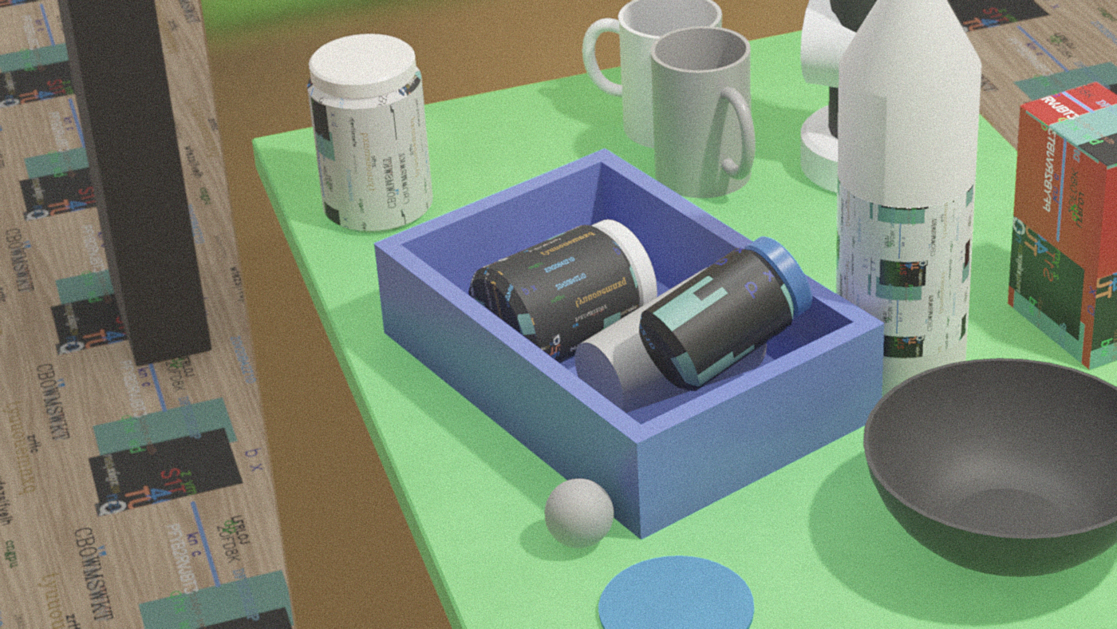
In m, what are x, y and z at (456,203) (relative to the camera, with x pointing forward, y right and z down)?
(1.806, -0.078, -0.086)

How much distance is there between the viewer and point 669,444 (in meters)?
1.43

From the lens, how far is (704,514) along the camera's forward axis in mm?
1473

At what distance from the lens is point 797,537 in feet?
4.75

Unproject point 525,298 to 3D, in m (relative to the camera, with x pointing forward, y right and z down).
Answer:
(1.552, -0.022, -0.011)

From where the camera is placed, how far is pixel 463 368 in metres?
1.57

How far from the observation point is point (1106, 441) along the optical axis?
1.45 m

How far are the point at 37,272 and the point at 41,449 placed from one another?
0.46 meters

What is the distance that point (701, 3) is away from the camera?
1860mm

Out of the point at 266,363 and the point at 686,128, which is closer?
the point at 686,128

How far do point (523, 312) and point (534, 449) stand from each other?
3.60 inches

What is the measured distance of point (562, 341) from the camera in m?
1.57

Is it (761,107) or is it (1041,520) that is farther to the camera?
(761,107)

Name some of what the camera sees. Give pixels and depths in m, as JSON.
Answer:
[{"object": "mug", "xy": [702, 111], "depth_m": 1.751}, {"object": "ball", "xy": [578, 513], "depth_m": 1.424}]

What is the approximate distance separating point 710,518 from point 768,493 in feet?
0.14

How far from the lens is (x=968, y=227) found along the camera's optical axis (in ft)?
4.93

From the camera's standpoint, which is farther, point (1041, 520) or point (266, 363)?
point (266, 363)

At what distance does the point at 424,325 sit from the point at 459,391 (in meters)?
0.05
